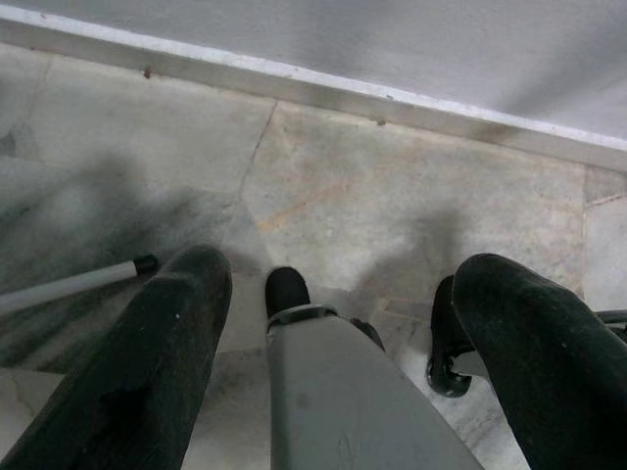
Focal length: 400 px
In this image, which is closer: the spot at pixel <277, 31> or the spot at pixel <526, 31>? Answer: the spot at pixel <526, 31>
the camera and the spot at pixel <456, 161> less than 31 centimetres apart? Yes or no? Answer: no
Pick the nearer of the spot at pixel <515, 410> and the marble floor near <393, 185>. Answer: the spot at pixel <515, 410>
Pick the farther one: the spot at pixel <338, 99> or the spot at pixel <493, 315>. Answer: the spot at pixel <338, 99>
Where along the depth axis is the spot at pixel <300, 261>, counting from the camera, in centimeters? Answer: around 64.4 centimetres
